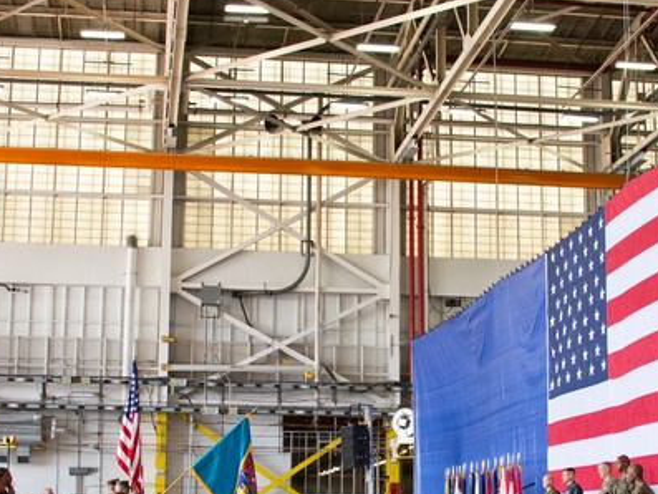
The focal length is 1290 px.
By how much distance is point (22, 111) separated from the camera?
24.1 metres

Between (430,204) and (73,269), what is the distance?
25.1 feet

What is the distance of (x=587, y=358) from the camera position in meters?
16.0

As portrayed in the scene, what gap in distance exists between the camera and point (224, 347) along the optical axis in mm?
27201

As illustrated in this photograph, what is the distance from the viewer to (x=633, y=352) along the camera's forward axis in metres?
14.4

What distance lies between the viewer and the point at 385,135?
27.8 metres

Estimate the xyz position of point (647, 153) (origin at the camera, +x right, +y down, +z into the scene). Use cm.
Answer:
(703, -206, 2830)

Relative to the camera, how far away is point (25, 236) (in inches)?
1067

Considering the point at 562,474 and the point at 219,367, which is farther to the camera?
the point at 219,367

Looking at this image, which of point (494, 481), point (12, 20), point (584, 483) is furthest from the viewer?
point (12, 20)

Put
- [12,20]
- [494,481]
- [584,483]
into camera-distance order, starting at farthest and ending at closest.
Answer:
[12,20], [494,481], [584,483]

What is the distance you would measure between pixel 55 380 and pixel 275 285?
4.86 meters

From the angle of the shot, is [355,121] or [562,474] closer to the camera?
[562,474]

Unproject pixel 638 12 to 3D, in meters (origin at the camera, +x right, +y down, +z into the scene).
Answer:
(5.64, -4.26, 23.35)

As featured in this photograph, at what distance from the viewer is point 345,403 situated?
27283mm

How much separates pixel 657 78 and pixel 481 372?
32.2 feet

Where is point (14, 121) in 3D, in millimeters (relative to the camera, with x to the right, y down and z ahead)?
(-6544, -2601, 27270)

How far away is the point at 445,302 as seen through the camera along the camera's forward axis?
2767 centimetres

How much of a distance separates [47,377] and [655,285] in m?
15.6

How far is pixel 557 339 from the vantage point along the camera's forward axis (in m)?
17.2

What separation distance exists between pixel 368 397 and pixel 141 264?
552 cm

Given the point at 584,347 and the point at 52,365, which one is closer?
the point at 584,347

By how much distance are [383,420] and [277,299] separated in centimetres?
344
